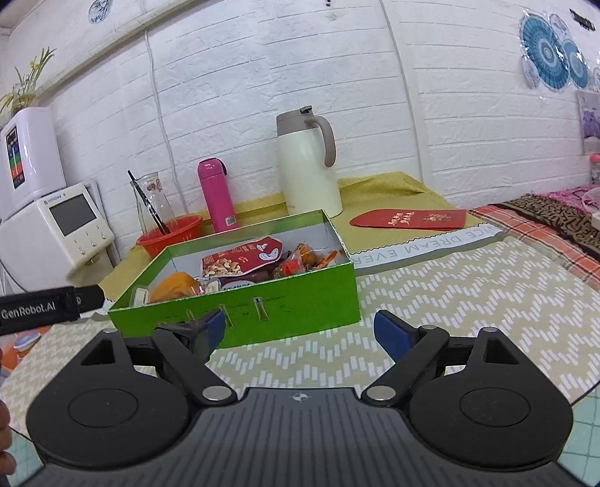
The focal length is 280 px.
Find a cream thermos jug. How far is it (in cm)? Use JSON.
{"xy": [305, 136], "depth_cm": 57.7}
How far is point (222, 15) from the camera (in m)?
0.548
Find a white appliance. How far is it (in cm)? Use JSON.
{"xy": [78, 235], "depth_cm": 58.8}
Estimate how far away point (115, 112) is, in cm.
62.8
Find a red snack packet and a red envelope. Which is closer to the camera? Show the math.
Red snack packet: pixel (238, 261), depth ~ 34.0 cm
Red envelope: pixel (375, 218), depth ~ 54.7 cm
Depths: 34.0 < 54.7
Closer to the camera: red snack packet
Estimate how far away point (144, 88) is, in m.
0.611
